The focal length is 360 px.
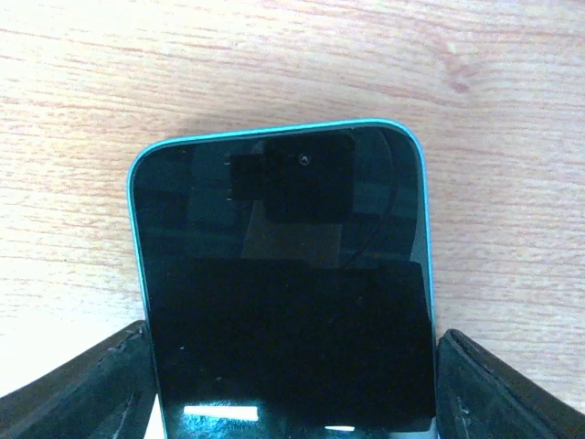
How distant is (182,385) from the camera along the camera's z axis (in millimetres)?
88

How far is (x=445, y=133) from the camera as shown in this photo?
0.310 feet

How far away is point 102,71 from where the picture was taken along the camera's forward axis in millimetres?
93

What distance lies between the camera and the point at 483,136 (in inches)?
3.72

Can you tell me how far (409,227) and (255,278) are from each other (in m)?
0.038

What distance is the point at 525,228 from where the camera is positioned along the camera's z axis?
0.317ft

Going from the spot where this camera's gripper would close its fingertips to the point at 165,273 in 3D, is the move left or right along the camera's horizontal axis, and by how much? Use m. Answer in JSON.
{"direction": "left", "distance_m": 0.032}

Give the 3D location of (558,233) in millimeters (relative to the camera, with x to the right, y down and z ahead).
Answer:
(73, 4, 97)

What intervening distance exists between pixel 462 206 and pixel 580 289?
41 mm

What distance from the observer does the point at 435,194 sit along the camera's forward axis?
96 mm

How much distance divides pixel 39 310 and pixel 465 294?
0.117 metres

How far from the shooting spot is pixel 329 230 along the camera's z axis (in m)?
0.084

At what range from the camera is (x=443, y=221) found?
0.316 ft

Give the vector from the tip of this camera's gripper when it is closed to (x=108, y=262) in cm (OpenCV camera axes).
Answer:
(-5.1, -2.0, 0.1)

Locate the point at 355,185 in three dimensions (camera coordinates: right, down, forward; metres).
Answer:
(0.015, -0.008, 0.083)

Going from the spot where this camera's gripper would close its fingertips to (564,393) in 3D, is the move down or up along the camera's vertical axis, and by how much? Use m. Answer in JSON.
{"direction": "down", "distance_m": 0.017}

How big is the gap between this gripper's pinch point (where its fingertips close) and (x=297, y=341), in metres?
0.010

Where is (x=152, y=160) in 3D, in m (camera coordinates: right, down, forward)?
(-0.032, -0.013, 0.082)

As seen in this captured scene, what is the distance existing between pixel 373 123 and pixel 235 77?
0.126ft

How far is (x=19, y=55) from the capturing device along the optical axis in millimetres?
92

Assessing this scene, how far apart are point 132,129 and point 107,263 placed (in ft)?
0.121

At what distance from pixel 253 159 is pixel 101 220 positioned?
0.047 meters
